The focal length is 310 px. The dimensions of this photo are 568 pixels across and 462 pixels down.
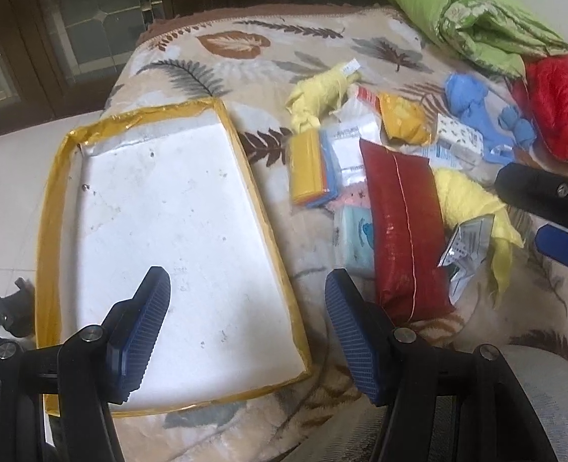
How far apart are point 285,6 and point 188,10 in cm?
42.0

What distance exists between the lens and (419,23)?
476 millimetres

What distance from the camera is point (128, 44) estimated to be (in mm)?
886

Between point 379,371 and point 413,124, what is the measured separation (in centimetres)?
31.4

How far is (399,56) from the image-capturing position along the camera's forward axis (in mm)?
484

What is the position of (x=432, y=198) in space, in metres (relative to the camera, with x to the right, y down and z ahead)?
(0.127, -0.025, 0.244)

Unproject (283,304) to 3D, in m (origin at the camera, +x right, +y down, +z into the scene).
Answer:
(0.000, 0.053, 0.219)

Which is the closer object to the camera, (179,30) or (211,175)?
(211,175)

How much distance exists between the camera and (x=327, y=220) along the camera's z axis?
269 mm

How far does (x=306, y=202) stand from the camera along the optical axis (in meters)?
0.266

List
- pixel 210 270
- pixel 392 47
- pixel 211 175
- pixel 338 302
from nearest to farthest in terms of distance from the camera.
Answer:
1. pixel 338 302
2. pixel 210 270
3. pixel 211 175
4. pixel 392 47

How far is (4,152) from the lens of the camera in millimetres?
923

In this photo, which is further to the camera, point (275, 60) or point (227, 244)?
point (275, 60)

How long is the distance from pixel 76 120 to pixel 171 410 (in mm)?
1313

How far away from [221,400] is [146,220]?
0.164 m

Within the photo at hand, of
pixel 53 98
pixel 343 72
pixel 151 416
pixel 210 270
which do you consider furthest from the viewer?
pixel 53 98

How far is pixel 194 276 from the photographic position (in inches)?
8.91

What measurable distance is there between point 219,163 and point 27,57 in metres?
1.202

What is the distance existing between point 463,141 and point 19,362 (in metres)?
0.419

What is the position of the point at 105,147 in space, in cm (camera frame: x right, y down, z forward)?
(-19.7, -9.1, 29.5)

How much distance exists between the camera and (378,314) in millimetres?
91

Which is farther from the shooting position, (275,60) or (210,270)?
(275,60)

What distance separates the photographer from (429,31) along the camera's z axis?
452 mm
